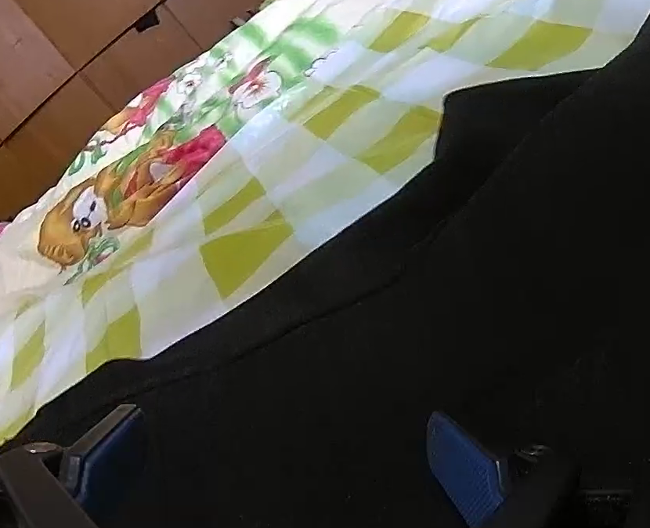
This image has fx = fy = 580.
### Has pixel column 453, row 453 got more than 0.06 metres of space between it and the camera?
Yes

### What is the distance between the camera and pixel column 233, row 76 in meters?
Around 0.952 metres

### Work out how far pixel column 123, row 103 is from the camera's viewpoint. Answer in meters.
Around 2.145 metres

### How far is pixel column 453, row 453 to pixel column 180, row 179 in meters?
Around 0.543 metres

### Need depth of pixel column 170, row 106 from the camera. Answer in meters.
Around 0.987 metres

